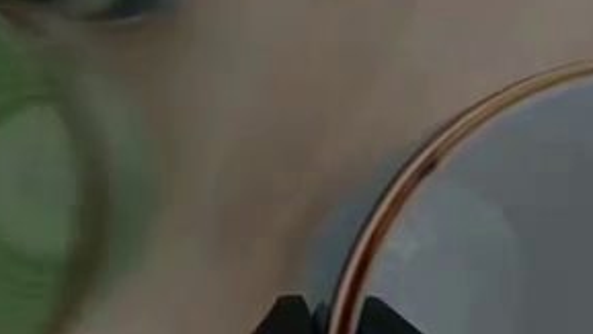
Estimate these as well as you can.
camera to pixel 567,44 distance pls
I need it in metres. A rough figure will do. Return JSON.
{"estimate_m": 0.22}
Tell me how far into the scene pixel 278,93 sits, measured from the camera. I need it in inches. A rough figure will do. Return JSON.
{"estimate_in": 9}
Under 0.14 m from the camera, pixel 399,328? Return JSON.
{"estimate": true}
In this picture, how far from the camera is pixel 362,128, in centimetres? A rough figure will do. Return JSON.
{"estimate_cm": 22}
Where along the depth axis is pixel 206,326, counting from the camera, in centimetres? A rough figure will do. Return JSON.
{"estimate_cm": 22}
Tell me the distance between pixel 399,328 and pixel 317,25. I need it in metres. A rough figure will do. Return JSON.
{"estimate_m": 0.15}
